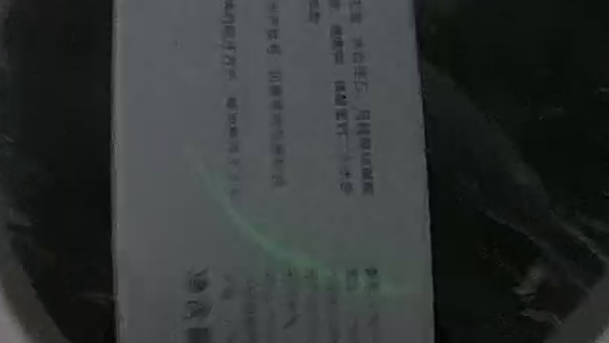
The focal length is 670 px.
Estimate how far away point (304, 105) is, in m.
0.093
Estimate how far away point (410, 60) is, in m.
0.095
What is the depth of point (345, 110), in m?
0.093
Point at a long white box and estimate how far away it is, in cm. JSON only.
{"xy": [272, 189], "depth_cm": 9.1}
